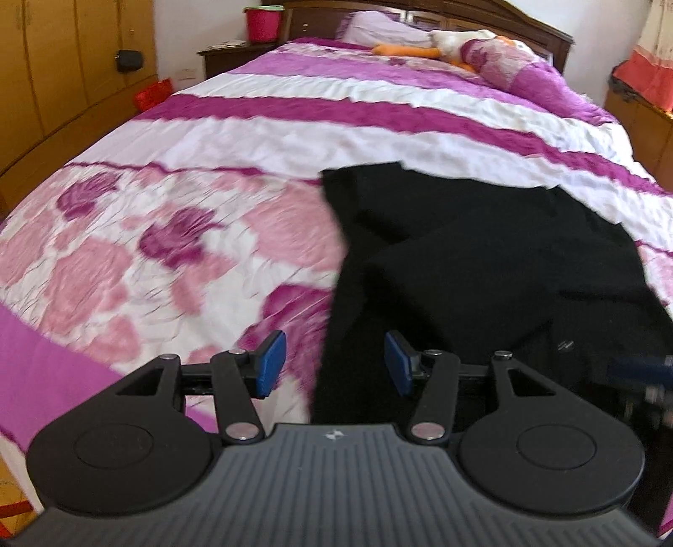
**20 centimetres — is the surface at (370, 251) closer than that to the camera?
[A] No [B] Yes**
A

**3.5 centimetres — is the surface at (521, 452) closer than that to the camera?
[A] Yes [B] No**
B

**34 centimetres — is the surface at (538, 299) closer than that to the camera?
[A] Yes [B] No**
A

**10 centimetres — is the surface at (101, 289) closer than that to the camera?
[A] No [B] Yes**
A

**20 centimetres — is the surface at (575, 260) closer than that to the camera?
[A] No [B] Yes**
A

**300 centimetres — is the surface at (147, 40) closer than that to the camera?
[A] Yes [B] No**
A

